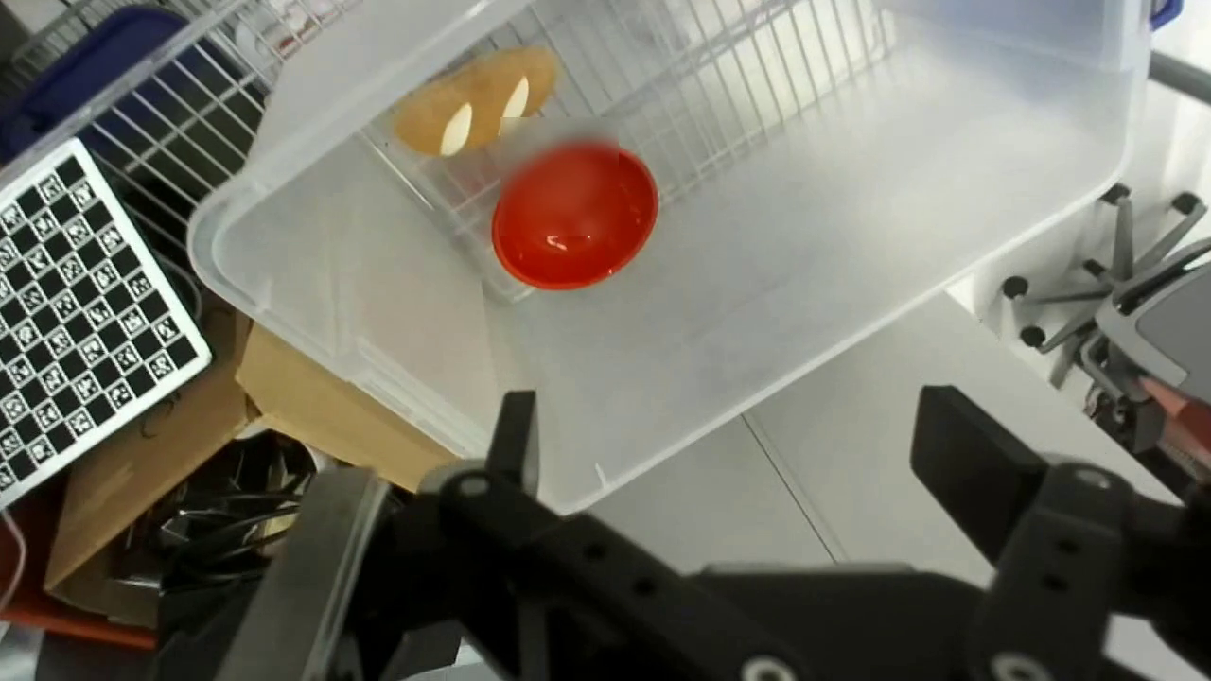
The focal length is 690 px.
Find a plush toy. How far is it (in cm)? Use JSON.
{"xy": [479, 98], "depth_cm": 52.9}
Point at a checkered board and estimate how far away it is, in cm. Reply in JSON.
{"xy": [85, 313], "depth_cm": 51.4}
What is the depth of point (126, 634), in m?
0.600
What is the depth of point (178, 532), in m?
0.596
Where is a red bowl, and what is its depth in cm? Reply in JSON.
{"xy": [575, 217], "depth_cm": 68.2}
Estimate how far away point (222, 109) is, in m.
0.531
